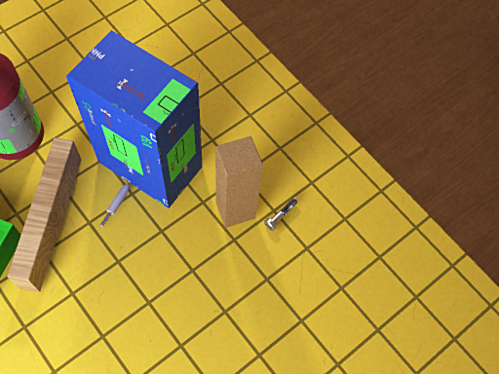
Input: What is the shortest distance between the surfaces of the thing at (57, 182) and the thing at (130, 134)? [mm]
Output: 20
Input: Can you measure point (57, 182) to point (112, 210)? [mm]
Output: 66
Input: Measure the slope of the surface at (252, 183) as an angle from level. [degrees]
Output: 90
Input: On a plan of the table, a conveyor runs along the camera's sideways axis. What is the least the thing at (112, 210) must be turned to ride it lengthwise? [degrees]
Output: 64
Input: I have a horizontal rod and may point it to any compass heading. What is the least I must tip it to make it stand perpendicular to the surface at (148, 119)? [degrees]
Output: 90
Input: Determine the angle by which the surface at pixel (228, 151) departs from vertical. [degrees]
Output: 90
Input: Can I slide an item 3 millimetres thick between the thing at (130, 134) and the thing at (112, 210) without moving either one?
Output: yes
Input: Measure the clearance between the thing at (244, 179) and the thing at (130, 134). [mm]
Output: 38
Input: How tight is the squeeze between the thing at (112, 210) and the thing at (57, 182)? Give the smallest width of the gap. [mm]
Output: 42
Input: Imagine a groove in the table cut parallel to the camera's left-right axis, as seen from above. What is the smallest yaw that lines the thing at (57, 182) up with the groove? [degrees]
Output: 81
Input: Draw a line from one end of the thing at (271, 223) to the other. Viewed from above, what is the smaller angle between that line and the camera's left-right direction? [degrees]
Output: 46
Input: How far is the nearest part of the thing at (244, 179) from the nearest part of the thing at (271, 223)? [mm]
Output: 11
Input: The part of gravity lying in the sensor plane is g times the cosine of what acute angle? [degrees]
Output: 65
